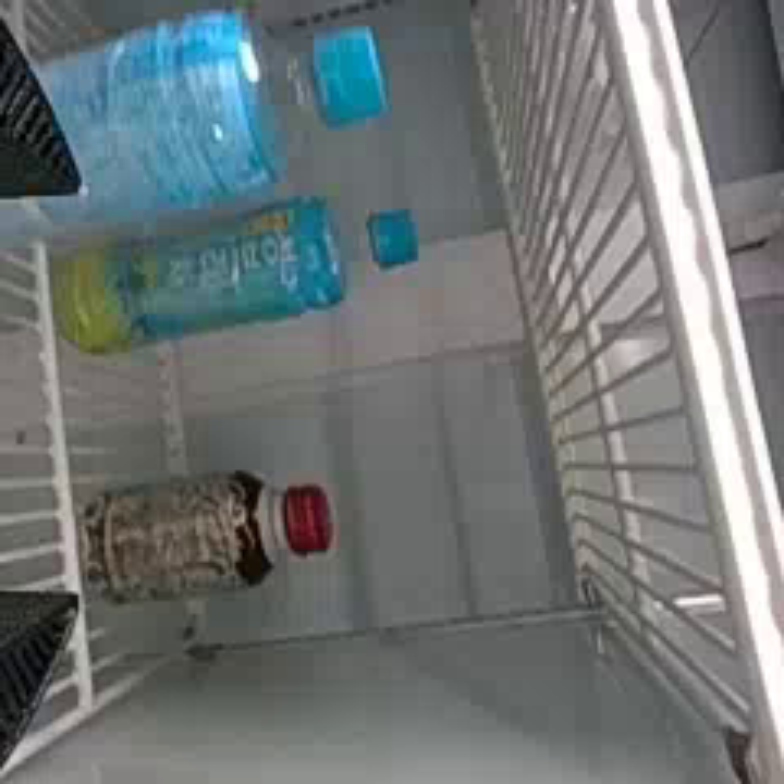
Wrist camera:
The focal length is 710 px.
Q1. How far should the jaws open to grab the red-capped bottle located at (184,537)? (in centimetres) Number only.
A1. 6.1

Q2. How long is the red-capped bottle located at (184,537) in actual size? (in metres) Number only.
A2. 0.131

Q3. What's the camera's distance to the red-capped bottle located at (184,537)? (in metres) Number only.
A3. 0.363

